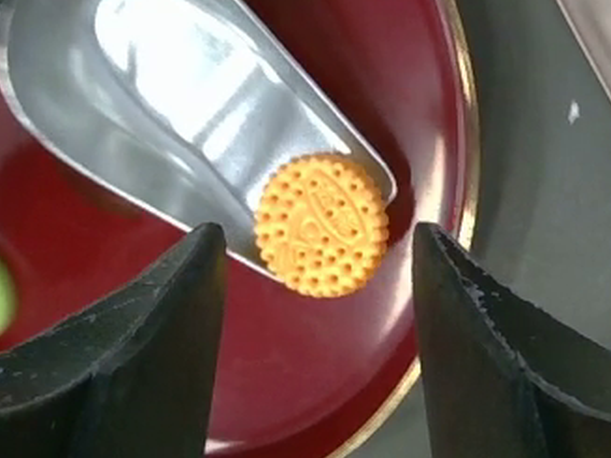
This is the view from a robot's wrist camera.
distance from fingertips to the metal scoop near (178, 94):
5 inches
